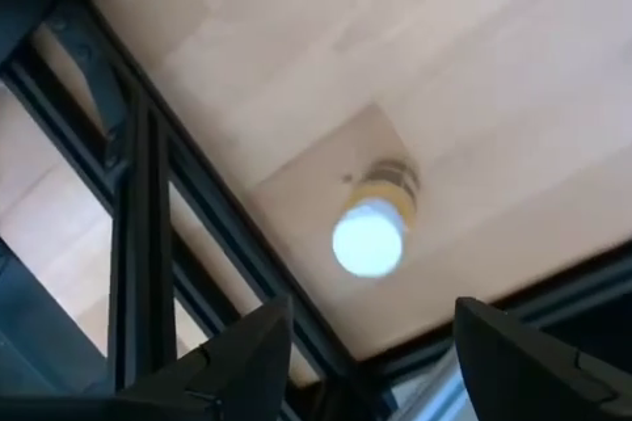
| forward fingertip travel left to the white cap (inches) | 2.3 |
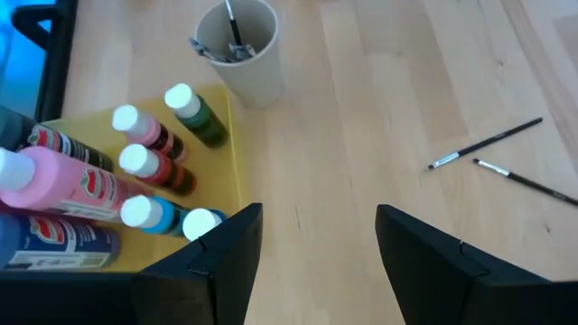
| forward fingertip travel left to the yellow tray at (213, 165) (inches) | 9.5 |
